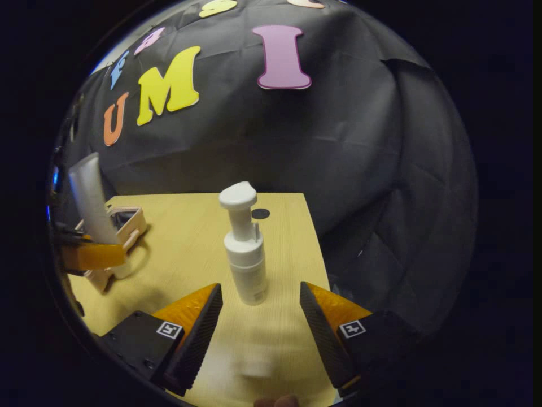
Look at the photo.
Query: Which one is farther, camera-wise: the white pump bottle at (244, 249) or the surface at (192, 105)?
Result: The farther one is the surface at (192, 105).
